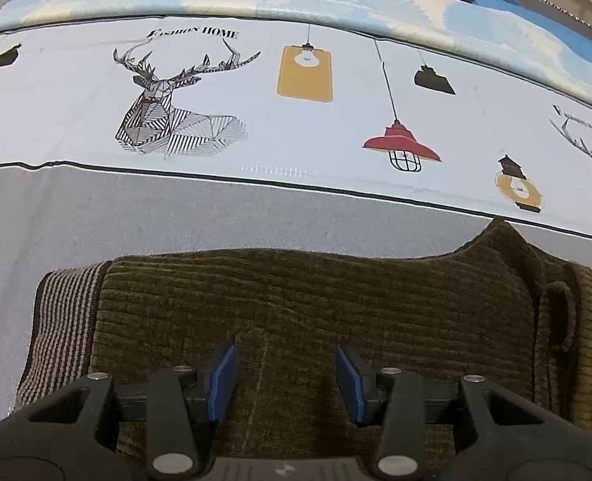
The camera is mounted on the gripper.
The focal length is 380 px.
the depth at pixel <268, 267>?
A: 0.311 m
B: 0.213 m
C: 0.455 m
B
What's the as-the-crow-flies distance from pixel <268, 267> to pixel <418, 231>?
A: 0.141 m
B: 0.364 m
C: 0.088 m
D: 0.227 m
A
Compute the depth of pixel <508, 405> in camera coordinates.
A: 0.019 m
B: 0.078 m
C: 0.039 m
B
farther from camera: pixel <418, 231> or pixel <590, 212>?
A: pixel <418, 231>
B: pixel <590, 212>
B
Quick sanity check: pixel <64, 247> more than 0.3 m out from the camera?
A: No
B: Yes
A
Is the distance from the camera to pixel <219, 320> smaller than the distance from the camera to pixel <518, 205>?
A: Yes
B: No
A
